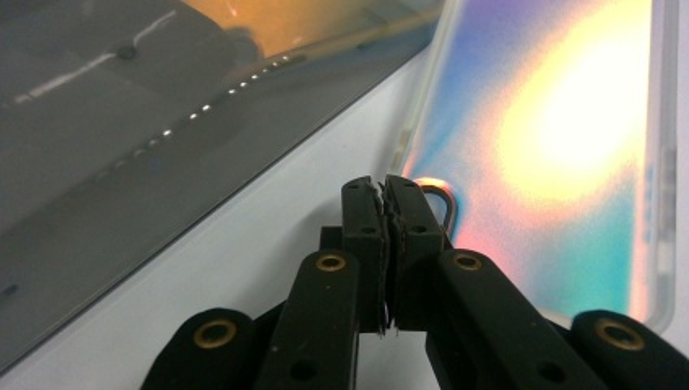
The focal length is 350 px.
The distance between the lens and point (33,36) is 15 centimeters.
The camera is separated from point (194,272) by 11 centimeters.
The estimated depth of point (301,236) from the camera is 11 centimeters.
The 3D distance between point (99,49) and point (194,272) comes to 11 centimeters.
Point (99,49) is at a depth of 15 centimeters.
The distance separating point (301,236) and point (504,200) is roughly 6 centimeters.
From where the picture was taken, point (504,200) is about 10 centimeters away.
